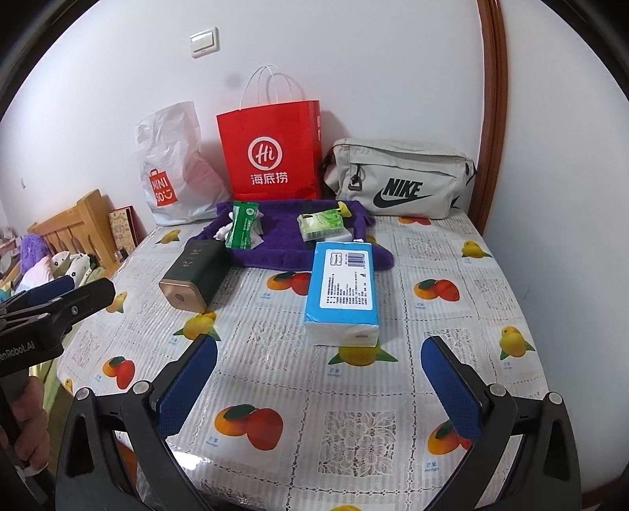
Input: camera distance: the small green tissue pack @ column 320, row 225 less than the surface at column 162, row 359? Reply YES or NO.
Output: NO.
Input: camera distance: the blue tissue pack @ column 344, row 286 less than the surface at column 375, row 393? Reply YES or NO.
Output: NO.
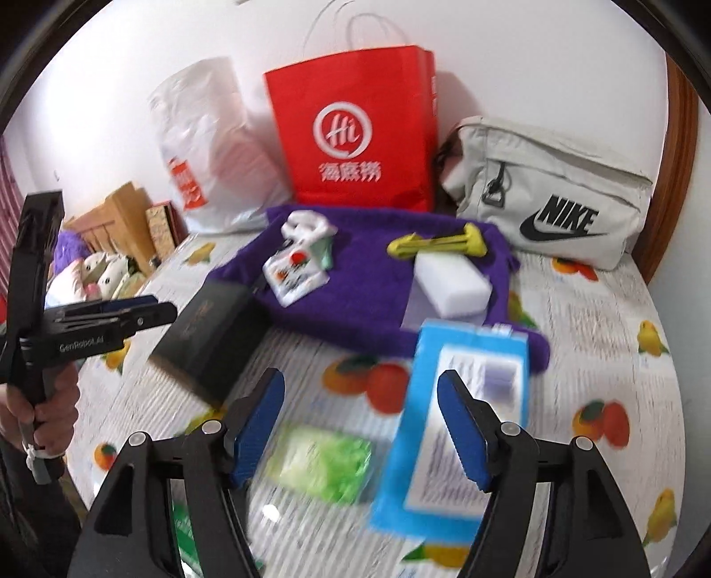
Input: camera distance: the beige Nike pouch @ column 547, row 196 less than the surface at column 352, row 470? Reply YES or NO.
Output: NO.
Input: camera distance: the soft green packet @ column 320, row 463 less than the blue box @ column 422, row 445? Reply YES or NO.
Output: NO.
